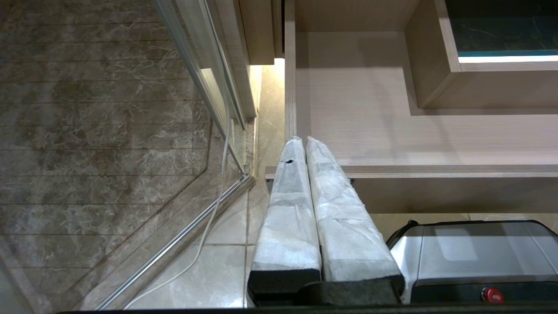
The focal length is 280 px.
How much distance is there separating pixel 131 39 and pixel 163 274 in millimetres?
756

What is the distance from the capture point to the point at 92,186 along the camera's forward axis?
0.764 m

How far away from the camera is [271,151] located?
2.678ft

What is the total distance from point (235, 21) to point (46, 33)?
879mm

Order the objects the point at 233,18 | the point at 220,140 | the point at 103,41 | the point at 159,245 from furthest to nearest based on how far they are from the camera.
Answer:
the point at 103,41 > the point at 220,140 > the point at 159,245 > the point at 233,18

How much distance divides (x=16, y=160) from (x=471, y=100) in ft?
3.741

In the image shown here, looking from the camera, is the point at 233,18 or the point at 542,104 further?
the point at 542,104

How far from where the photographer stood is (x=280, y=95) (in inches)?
34.48

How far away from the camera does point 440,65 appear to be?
0.474 meters

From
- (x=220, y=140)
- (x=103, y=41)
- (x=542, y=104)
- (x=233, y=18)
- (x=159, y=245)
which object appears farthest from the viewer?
(x=103, y=41)

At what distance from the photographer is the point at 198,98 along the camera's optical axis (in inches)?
34.13

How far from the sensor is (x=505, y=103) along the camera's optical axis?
1.786ft

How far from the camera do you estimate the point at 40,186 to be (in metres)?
0.769

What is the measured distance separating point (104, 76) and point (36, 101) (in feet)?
0.695

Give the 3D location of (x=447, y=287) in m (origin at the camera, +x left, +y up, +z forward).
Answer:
(-0.283, -0.210, 0.466)

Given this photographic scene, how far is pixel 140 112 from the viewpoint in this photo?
0.853 m

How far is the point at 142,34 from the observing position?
3.122ft

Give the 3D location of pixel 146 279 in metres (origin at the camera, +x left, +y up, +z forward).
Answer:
(0.315, -0.289, 0.686)

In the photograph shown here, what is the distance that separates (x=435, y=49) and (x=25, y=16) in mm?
1303

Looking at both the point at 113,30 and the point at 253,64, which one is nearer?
the point at 253,64

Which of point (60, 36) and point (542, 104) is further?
point (60, 36)

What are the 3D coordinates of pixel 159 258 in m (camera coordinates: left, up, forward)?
(0.283, -0.236, 0.684)

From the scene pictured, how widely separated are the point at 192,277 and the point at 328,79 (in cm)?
56.4
